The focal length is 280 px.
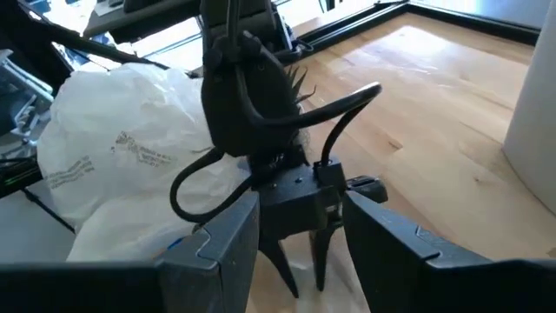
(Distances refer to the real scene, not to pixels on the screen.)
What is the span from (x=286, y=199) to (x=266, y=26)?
0.497 ft

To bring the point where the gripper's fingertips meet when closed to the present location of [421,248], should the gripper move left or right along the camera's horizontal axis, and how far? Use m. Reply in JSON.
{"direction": "right", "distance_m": 0.022}

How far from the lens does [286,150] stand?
9.87 inches

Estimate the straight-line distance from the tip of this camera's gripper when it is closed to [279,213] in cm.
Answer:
9.9

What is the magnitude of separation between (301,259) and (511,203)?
0.759 feet

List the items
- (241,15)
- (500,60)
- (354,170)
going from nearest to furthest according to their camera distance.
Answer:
1. (241,15)
2. (354,170)
3. (500,60)

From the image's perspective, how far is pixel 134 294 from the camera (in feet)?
0.113

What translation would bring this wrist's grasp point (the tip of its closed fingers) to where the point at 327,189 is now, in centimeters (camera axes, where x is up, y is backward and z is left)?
(-0.5, -9.7, -2.5)

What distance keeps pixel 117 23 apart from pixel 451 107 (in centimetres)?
79.3

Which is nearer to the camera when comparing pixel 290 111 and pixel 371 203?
pixel 371 203

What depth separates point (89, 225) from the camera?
34.3 cm

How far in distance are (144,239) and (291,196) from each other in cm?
20.0

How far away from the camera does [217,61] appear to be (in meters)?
0.179

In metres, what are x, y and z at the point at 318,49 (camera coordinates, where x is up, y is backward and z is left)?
(0.240, -0.633, -0.091)

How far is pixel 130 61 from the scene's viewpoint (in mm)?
483

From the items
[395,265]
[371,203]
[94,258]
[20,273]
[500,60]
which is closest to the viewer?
[20,273]

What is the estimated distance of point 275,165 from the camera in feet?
0.823

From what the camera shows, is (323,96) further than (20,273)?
Yes

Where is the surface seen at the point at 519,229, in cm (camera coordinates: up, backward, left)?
(-7.2, -27.7, -24.0)

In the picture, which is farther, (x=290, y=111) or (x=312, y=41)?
(x=312, y=41)

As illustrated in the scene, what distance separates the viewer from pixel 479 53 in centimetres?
49.1

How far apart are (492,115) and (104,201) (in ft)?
1.767

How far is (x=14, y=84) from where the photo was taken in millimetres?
1657

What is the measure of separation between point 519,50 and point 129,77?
613mm

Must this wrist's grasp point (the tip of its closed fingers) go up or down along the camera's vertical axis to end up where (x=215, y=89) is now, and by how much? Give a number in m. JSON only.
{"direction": "up", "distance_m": 0.061}

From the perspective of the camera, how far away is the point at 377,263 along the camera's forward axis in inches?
3.10

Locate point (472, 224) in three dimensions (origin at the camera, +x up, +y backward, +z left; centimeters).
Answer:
(-7.1, -29.1, -20.2)
